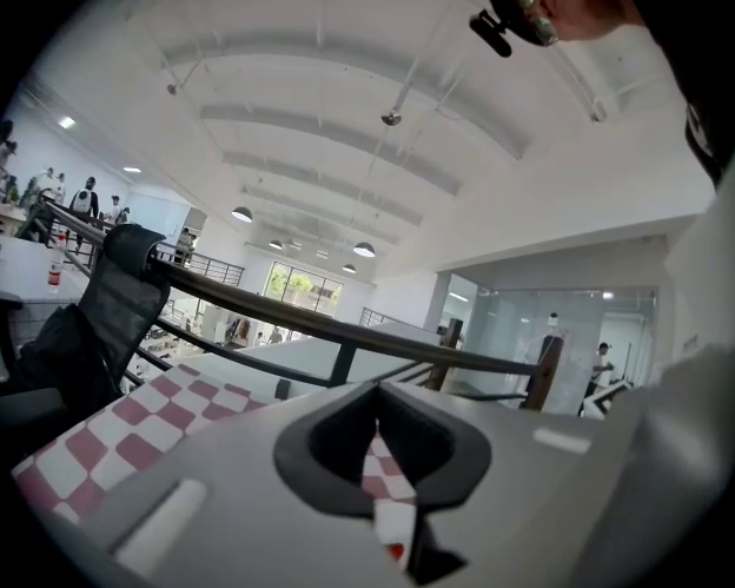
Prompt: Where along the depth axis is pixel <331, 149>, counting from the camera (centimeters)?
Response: Roughly 281.6 cm

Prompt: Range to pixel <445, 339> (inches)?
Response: Roughly 94.7 in

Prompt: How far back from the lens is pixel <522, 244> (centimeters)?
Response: Roughly 153.3 cm

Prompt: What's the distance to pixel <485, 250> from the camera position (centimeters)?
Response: Roughly 208.5 cm

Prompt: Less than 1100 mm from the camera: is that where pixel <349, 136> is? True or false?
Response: False

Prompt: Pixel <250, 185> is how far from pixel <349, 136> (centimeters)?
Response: Roughly 357.9 cm

